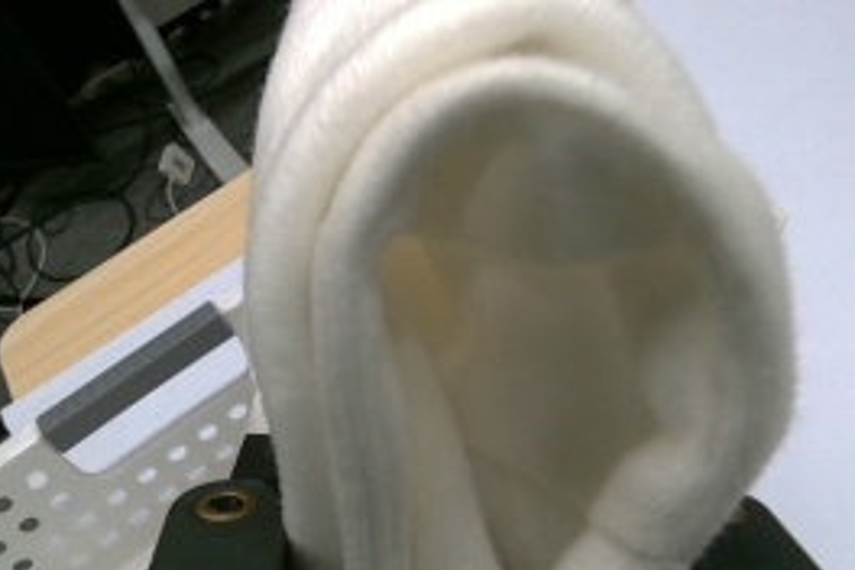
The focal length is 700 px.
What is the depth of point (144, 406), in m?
0.278
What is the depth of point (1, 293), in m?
1.490
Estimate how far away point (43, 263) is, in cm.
150.8
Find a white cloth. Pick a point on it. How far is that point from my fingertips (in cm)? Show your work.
Where the fingertips would meet: pixel (442, 429), depth ~ 11.2 cm
White cloth: pixel (561, 412), depth ~ 7.3 cm
Forward = object depth - fingertip depth = 7.3 - 11.2 = -3.9 cm
Right of the fingertips ~ 0.9 cm
Down from the fingertips ~ -0.4 cm
Total distance = sqrt(forward**2 + right**2 + down**2) = sqrt((-3.9)**2 + 0.9**2 + (-0.4)**2) = 4.0 cm
